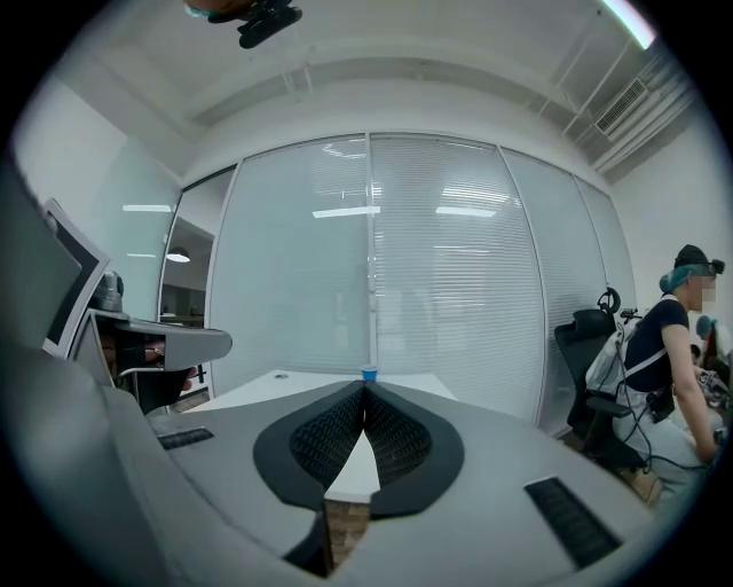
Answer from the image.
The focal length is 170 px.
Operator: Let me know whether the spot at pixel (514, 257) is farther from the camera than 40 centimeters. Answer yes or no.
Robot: yes
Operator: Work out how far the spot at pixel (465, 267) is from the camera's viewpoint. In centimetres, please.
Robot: 87.6
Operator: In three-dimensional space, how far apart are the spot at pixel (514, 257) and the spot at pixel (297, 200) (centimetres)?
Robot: 141.8
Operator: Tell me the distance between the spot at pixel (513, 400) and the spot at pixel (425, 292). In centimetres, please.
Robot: 88.2
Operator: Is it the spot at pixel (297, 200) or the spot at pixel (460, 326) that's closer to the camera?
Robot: spot at pixel (460, 326)
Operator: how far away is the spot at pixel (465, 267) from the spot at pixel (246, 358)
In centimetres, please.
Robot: 136.7
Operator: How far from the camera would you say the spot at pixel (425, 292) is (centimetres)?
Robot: 87.2
